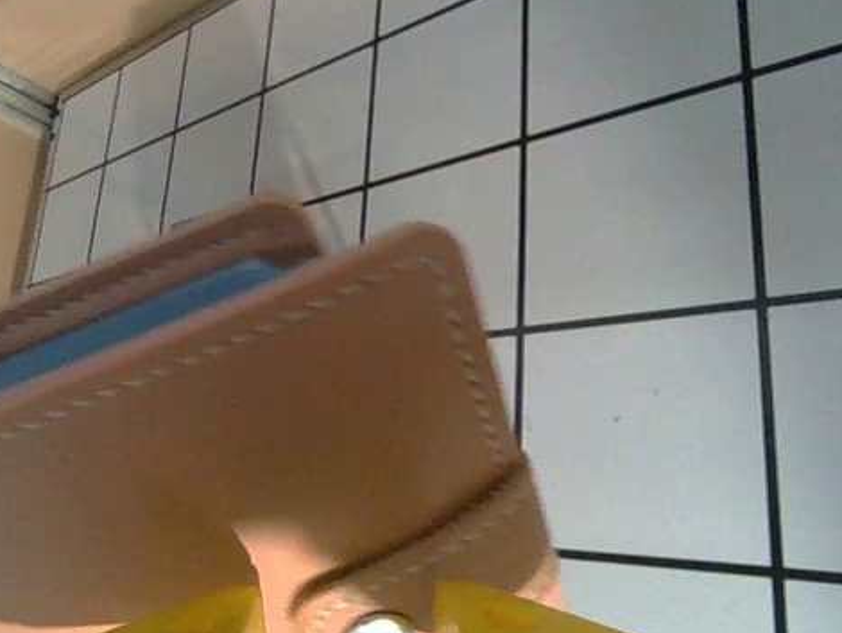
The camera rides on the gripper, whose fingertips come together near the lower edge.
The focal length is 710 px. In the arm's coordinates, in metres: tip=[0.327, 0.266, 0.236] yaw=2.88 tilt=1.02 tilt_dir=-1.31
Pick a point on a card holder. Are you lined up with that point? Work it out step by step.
Card holder: at (301, 438)
Spot straight below the gripper: (349, 622)
Offset right in the image ≈ 0.009 m (measured in the arm's xy plane; from this camera angle, the point appears left of the landing spot)
Offset up in the image ≈ 0.020 m
Image right, in the arm's axes = (cos(yaw), sin(yaw)) = (cos(2.88), sin(2.88)) = (-0.966, 0.259)
Image up, in the arm's axes = (-sin(yaw), cos(yaw)) = (-0.259, -0.966)
Move = offset right · image right + offset up · image up = 0.009 · (-0.966, 0.259) + 0.020 · (-0.259, -0.966) = (-0.014, -0.017) m
Target = tip + move = (0.327, 0.266) + (-0.014, -0.017) = (0.313, 0.249) m
Length of the move = √((-0.014)² + (-0.017)²) = 0.022 m
Lined up (within 0.02 m)? 0.022 ≥ 0.02, so no
